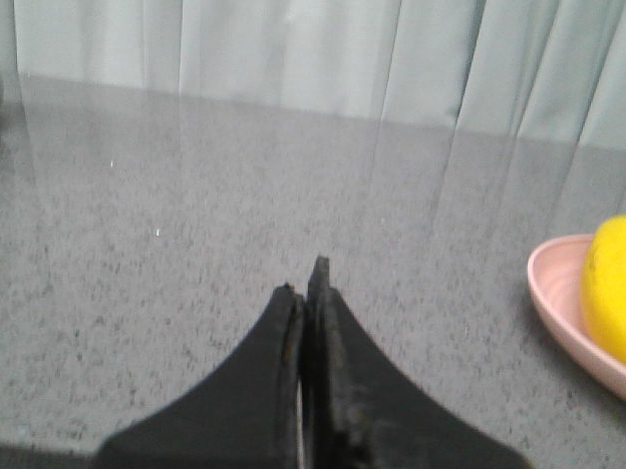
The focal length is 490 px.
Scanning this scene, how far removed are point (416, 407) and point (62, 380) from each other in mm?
192

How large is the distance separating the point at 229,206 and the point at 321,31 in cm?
42.1

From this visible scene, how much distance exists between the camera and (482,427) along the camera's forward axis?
0.711ft

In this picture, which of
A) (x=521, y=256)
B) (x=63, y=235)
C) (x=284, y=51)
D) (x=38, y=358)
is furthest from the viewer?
(x=284, y=51)

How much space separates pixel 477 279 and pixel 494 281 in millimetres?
11

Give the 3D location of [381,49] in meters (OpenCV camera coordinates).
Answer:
(0.101, -0.271, 0.710)

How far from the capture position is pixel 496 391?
23.7 centimetres

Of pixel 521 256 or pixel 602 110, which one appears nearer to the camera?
pixel 521 256

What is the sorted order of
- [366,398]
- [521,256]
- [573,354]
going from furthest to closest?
1. [521,256]
2. [573,354]
3. [366,398]

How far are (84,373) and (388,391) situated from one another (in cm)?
18.6

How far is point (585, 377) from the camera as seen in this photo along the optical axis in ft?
0.83

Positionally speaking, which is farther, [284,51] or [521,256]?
[284,51]

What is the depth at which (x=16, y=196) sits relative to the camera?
14.65 inches

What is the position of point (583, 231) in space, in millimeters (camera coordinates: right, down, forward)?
(235, -2, 431)

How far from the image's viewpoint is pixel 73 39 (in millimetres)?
733

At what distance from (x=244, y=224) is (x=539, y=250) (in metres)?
0.20

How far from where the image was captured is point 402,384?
0.08 metres

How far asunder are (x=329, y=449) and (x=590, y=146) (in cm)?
80.5

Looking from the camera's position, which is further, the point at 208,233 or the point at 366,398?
the point at 208,233

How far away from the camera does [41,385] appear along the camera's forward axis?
0.21 m

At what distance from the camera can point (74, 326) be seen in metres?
0.25

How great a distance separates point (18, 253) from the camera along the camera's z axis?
0.30 metres

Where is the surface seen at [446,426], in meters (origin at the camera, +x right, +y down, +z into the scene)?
(0.018, 0.025, 0.066)
